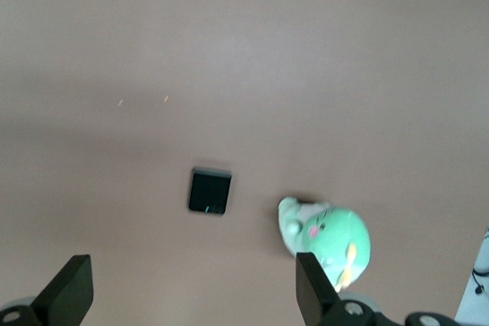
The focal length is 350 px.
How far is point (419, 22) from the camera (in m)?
0.622
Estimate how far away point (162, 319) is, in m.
0.698
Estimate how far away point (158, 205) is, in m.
0.651
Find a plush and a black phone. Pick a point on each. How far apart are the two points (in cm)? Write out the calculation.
Plush: pixel (327, 230), depth ≈ 51.4 cm
Black phone: pixel (210, 184), depth ≈ 64.2 cm
Offset in the image plane ≈ 18.4 cm
Depth offset = 64.2 - 51.4 = 12.8 cm
Straight-line distance = √(offset in the image plane² + depth offset²) = √(18.4² + 12.8²) = 22.4 cm
